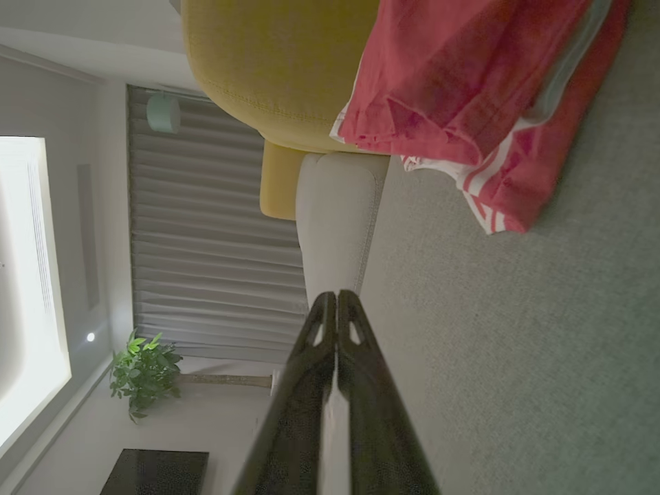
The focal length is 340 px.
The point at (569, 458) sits 0.12 m from the camera.
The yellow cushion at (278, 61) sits 0.49 m from the camera.
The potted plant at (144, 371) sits 3.26 m from the camera.
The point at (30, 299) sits 2.71 m from the camera.
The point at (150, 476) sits 2.49 m from the camera.
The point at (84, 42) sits 1.71 m from the camera.
